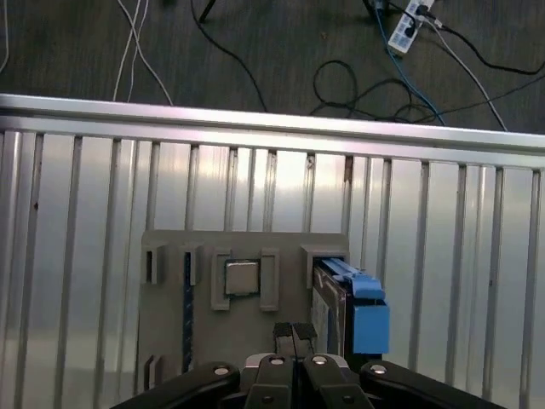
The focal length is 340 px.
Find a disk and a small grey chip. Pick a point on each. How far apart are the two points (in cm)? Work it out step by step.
Disk: at (362, 316), depth ≈ 18.7 cm
Small grey chip: at (240, 278), depth ≈ 32.8 cm
Offset in the image plane ≈ 8.0 cm
Depth offset = 32.8 - 18.7 = 14.1 cm
Distance = √(offset in the image plane² + depth offset²) = √(8.0² + 14.1²) = 16.2 cm
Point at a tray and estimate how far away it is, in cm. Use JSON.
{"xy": [171, 324], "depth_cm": 33.5}
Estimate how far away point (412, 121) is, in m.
1.207
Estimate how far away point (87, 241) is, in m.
0.344
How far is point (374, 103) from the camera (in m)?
1.203
